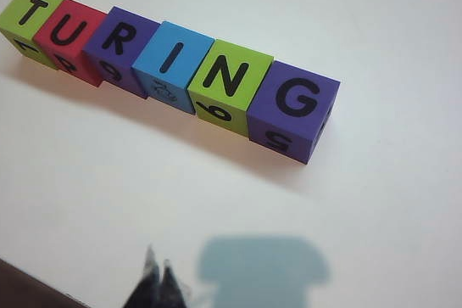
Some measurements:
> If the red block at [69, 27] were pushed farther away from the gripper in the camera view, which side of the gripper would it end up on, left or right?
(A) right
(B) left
B
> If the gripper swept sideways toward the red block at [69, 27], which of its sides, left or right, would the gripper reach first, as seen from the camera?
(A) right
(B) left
A
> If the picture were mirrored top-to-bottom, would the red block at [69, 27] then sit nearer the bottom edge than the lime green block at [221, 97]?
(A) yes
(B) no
A
